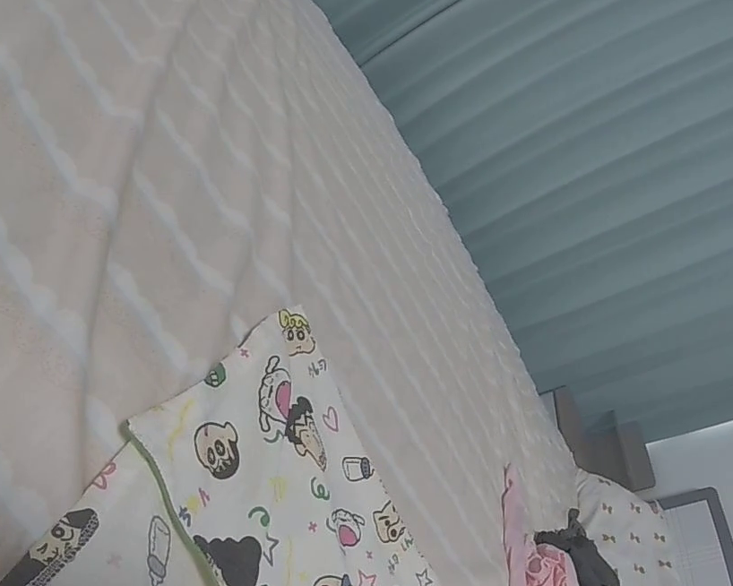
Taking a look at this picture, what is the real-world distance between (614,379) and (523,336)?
446 millimetres

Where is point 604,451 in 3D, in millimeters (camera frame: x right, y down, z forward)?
(931, 557, 1625)

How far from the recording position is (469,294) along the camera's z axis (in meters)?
1.049

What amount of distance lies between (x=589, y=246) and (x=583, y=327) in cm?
28.8

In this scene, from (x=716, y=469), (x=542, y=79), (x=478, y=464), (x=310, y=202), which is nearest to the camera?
(x=310, y=202)

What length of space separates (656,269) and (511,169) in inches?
21.81

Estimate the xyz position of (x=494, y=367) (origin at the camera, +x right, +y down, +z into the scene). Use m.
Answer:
(0.274, 0.151, 0.980)

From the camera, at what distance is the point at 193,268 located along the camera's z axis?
0.342 metres

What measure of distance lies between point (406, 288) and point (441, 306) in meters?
0.133

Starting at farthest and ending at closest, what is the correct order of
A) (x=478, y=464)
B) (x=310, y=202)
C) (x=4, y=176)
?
(x=478, y=464)
(x=310, y=202)
(x=4, y=176)

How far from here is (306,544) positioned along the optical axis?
30.5cm

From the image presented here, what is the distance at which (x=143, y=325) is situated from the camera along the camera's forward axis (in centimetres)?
27.7

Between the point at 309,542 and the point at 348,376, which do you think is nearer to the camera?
the point at 309,542

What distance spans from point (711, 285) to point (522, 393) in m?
0.813

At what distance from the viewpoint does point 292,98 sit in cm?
68.9

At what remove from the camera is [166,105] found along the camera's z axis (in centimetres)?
41.3

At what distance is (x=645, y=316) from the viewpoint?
1.466 m

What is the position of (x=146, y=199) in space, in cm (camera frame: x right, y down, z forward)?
(-16.2, -7.7, 33.5)

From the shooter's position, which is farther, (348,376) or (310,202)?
(310,202)

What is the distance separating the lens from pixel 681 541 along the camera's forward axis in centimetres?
119.3

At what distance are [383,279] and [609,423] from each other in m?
1.507

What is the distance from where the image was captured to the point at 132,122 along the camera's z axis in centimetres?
35.2

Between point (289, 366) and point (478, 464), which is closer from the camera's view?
point (289, 366)
